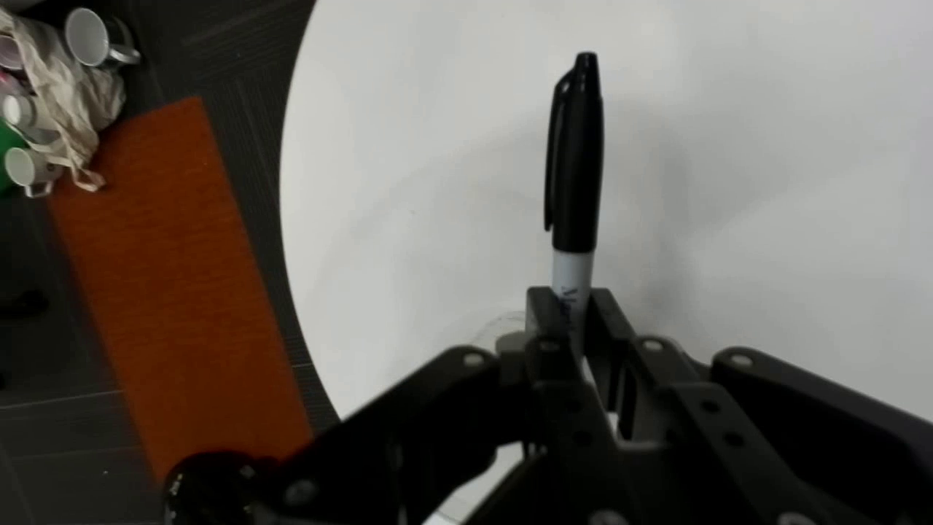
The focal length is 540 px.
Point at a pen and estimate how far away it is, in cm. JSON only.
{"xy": [574, 128], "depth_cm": 15.4}
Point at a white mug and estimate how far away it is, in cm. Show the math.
Pixel: (33, 172)
Opposite edges: (21, 185), (39, 153)
Span in pixels = √((39 - 21)² + (185 - 153)²) = 37 px
Real span ≈ 9.1 cm
Distance from the camera = focal length · real span / span in pixels = 540 · 9.1 / 37 = 132.8 cm
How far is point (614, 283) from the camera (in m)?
0.336
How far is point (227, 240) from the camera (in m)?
1.273
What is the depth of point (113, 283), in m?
1.397
